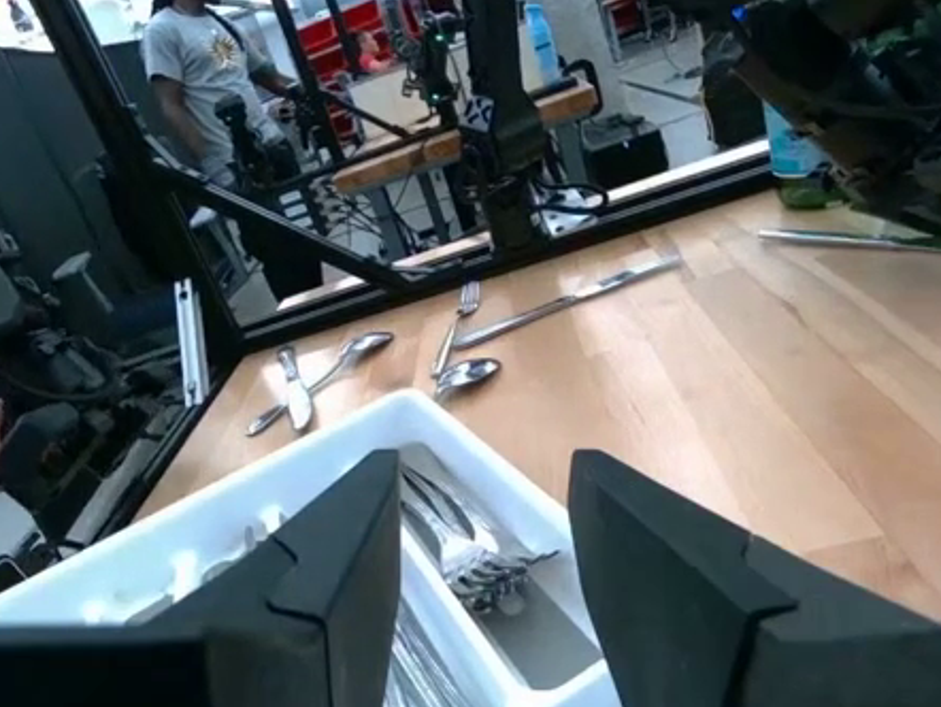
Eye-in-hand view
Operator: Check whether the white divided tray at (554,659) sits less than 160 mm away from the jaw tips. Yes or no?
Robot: No
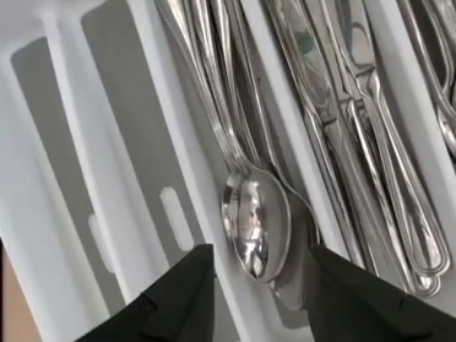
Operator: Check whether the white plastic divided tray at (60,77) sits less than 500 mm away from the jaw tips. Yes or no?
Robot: Yes
